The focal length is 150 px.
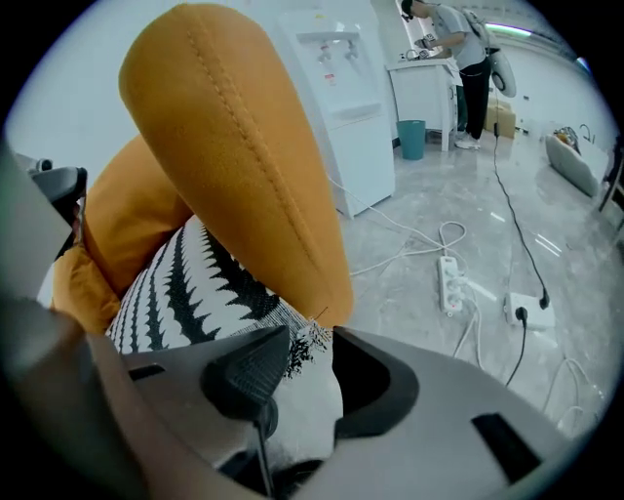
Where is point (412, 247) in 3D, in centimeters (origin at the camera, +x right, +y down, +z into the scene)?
(34.7, -0.9, 45.8)

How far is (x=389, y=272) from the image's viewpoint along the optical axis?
430mm

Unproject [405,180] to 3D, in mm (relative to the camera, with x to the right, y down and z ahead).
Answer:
(536, -408, 735)

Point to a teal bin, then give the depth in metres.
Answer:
[410,140], 0.805 metres

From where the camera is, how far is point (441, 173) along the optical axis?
2.282ft

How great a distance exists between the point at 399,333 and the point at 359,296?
0.15 metres

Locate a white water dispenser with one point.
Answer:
[336,88]

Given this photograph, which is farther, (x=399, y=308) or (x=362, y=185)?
(x=362, y=185)

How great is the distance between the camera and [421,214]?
53.9 cm

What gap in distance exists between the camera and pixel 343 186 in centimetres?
53.0

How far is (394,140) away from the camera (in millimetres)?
1103

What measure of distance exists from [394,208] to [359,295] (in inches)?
17.24

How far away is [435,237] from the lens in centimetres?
45.1

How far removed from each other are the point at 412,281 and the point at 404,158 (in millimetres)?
1057

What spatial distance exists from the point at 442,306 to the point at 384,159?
22.59 inches

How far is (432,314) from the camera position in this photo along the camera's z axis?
0.31 meters

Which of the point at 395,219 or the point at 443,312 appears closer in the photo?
the point at 443,312

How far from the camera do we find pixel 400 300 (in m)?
0.37

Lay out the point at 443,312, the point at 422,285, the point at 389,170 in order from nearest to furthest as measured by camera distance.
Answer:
the point at 443,312 < the point at 422,285 < the point at 389,170

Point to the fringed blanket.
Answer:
(185, 283)

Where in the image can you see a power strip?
(451, 283)
